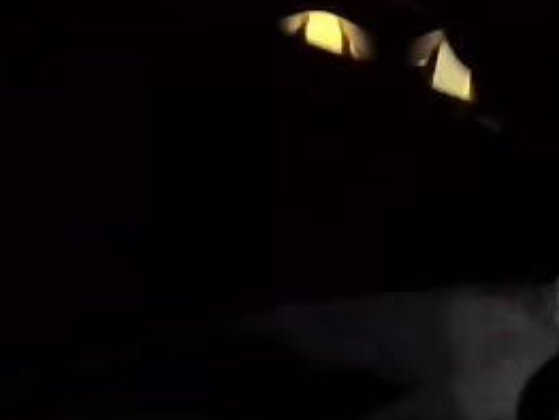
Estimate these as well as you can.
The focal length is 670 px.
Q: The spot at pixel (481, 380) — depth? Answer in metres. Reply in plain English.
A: Around 0.115 m.
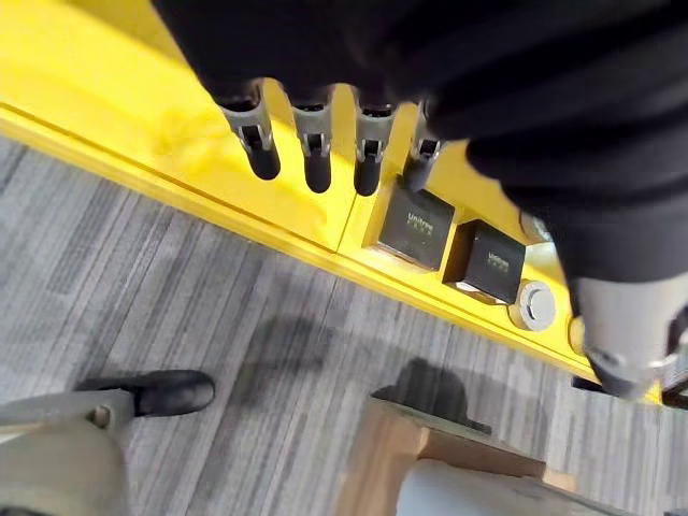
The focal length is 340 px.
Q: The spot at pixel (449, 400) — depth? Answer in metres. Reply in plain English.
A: Around 0.754 m.
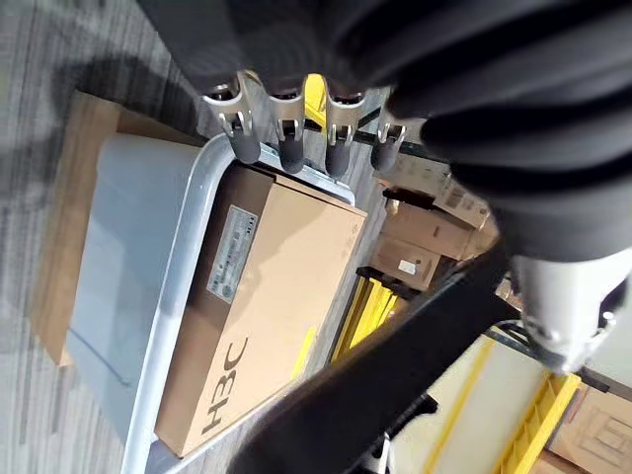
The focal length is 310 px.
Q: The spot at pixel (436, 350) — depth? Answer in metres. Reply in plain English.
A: Around 0.171 m.
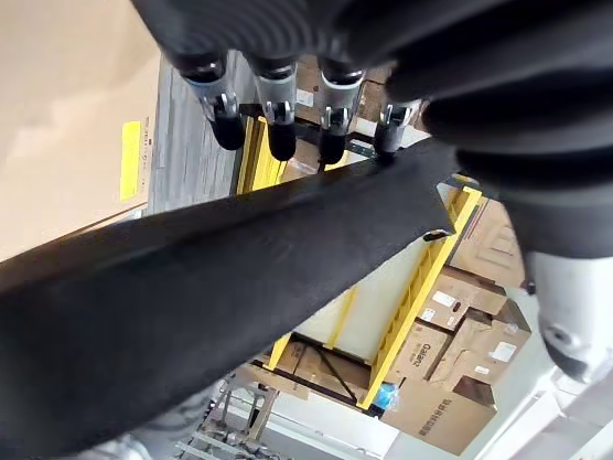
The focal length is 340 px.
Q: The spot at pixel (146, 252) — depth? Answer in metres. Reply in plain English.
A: Around 0.091 m.
